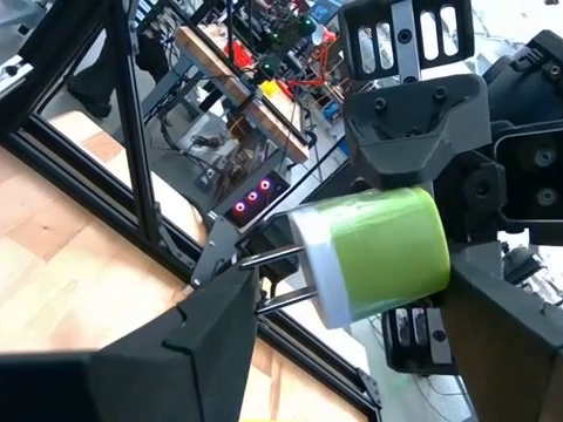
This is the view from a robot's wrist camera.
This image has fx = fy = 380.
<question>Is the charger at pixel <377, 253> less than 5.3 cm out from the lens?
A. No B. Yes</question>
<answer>A. No</answer>
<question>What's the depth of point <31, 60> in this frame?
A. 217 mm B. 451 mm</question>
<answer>B. 451 mm</answer>
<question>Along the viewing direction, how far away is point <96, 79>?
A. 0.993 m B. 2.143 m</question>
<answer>B. 2.143 m</answer>
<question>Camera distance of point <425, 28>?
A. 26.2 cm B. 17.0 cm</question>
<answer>B. 17.0 cm</answer>
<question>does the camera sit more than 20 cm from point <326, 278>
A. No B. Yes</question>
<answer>A. No</answer>
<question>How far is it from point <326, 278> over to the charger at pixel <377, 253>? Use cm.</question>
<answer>1.4 cm</answer>
